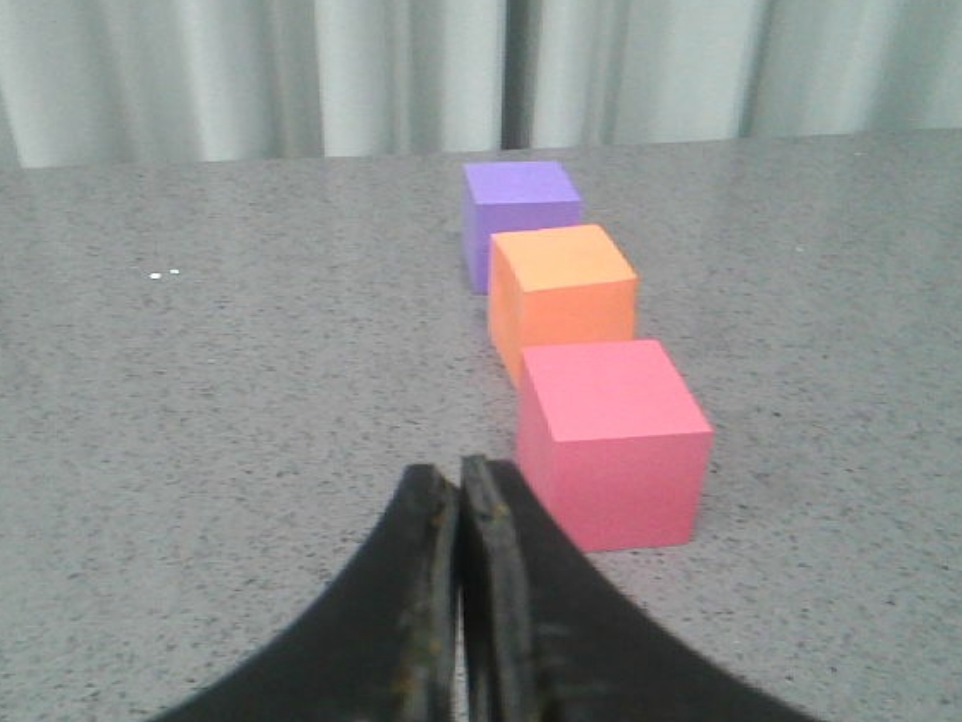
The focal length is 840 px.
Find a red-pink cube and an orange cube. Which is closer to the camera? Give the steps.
Red-pink cube: at (614, 432), depth ≈ 30.7 cm
Orange cube: at (564, 286), depth ≈ 39.3 cm
Compare the depths: 30.7 < 39.3
Closer: red-pink cube
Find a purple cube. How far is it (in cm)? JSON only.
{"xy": [511, 196], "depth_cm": 48.0}
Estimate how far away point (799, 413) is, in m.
0.41
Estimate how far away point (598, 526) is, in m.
0.33
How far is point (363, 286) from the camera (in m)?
0.51
